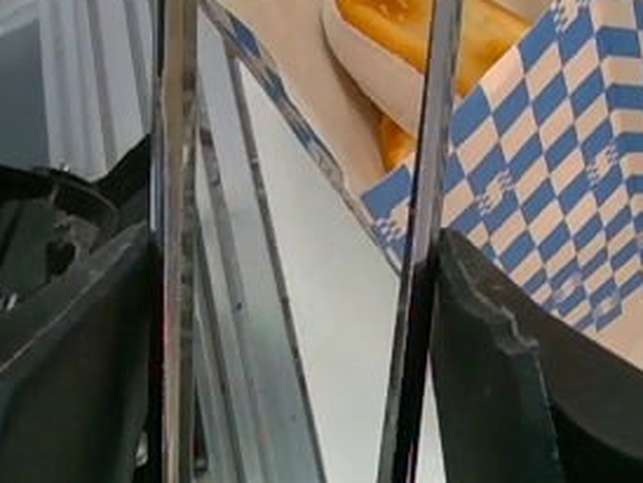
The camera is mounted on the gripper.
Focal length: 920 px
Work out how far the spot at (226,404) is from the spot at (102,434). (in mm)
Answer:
I'd say 403 mm.
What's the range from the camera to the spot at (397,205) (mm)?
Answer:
200 mm or so.
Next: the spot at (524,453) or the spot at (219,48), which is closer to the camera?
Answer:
Closer: the spot at (524,453)
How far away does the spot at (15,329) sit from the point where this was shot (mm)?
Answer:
It's about 101 mm away.
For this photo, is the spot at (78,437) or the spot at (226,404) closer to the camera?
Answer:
The closer one is the spot at (78,437).
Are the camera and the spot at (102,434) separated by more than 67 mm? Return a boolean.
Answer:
True
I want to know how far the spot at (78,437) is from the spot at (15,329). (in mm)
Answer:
Best guess: 14 mm.
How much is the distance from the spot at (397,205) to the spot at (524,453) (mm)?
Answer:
Around 124 mm, point to point.
